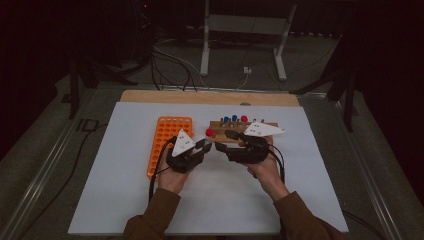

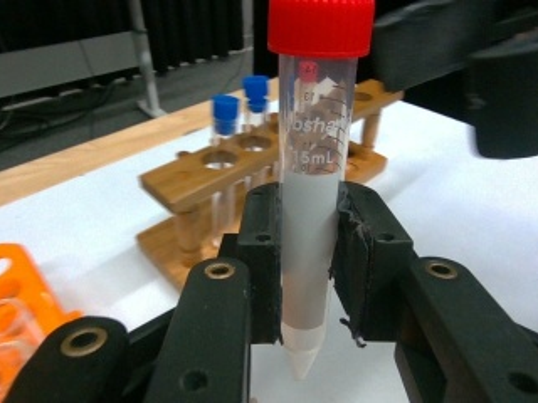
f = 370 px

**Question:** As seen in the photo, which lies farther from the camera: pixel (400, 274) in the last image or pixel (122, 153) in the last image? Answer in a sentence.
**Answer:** Checking pixel (400, 274) in the last image against pixel (122, 153) in the last image, the farther from the camera turns out to be pixel (122, 153) in the last image.

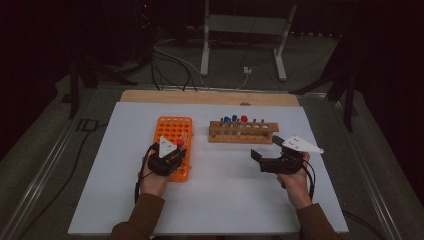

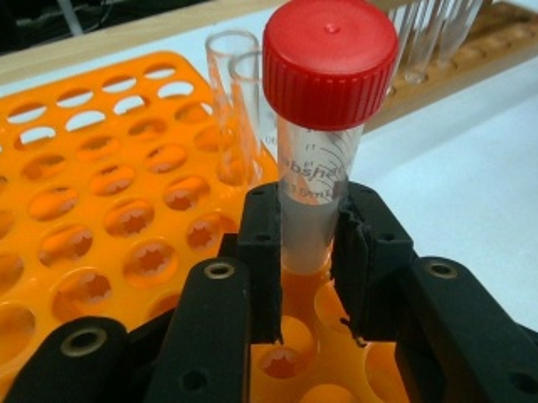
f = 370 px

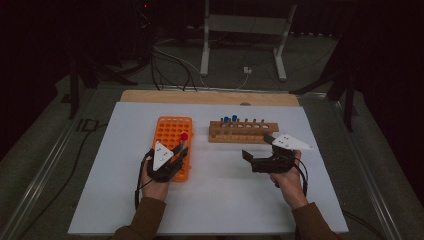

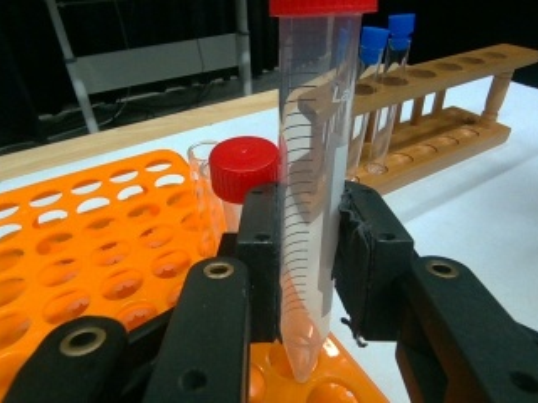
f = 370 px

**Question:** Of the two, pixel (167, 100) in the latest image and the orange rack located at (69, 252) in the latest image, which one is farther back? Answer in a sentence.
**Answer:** Measured from the camera, the farther of pixel (167, 100) in the latest image and the orange rack located at (69, 252) in the latest image is pixel (167, 100) in the latest image.

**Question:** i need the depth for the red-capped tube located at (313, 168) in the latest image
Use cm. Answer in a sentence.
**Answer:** In camera coordinates, the red-capped tube located at (313, 168) in the latest image has a depth of 7.3 cm.

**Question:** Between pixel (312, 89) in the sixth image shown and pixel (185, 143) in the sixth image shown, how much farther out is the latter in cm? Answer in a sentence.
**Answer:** Subtracting the depth of pixel (312, 89) in the sixth image shown from that of pixel (185, 143) in the sixth image shown gives 29.7 cm.

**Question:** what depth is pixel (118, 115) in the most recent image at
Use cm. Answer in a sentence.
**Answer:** Seen from the camera, pixel (118, 115) in the most recent image lies at a depth of 190.0 cm.

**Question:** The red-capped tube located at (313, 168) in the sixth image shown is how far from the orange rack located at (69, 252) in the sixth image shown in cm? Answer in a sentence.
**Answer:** The distance from the orange rack located at (69, 252) in the sixth image shown to the red-capped tube located at (313, 168) in the sixth image shown is 15.2 cm.

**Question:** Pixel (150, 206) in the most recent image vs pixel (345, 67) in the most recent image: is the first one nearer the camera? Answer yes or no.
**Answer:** No.

